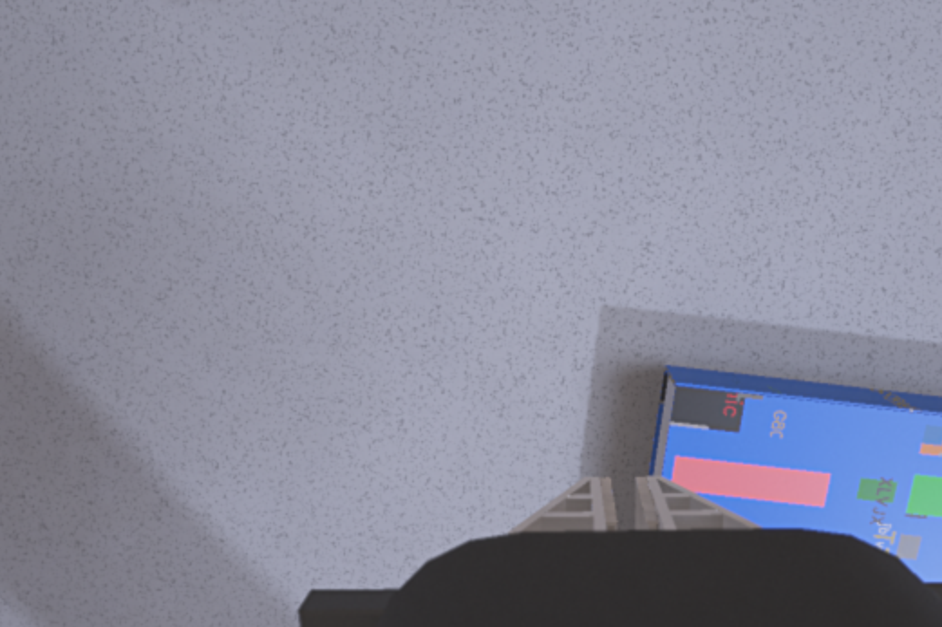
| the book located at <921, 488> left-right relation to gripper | right |
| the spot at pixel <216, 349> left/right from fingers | 16 centimeters left |
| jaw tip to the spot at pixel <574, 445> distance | 17 centimeters |
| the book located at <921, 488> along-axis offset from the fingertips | 13 centimeters |
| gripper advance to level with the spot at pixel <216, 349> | 16 centimeters |
